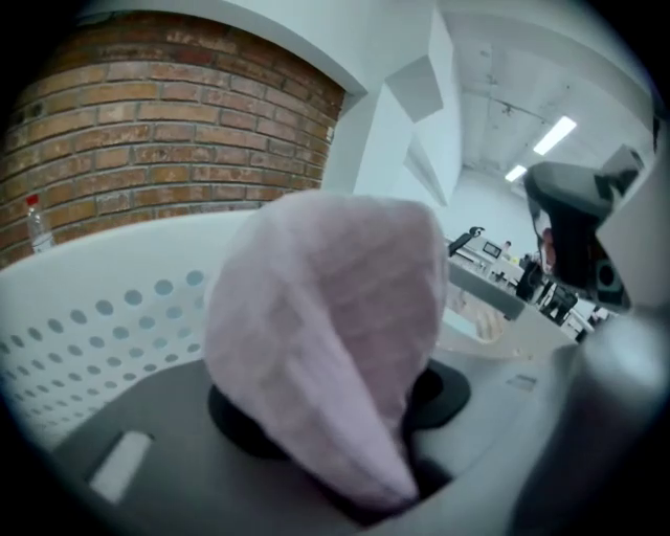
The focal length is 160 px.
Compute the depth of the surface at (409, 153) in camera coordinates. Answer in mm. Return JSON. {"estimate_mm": 1200}
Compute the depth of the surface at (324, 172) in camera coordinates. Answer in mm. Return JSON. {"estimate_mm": 695}
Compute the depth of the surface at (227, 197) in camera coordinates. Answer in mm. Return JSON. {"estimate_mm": 447}
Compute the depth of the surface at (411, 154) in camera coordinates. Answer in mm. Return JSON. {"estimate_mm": 1216}
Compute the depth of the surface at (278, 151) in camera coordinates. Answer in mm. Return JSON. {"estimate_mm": 494}
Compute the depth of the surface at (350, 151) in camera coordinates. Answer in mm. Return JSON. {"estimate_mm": 593}
